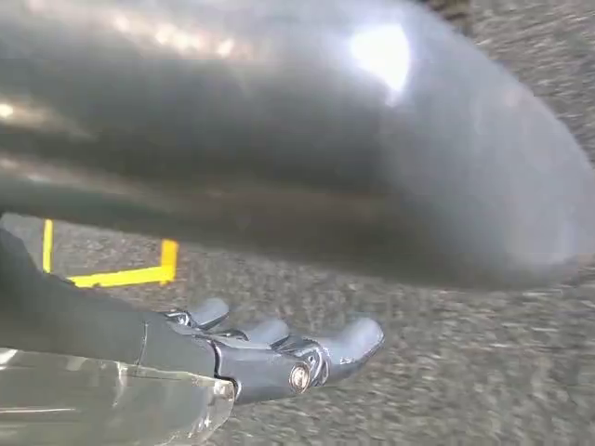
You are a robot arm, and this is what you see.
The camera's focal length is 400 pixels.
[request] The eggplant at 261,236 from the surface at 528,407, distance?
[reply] I don't see the eggplant anywhere in the frame.
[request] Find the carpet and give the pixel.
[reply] 484,373
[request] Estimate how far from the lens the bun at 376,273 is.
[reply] I don't see any bun in this image.
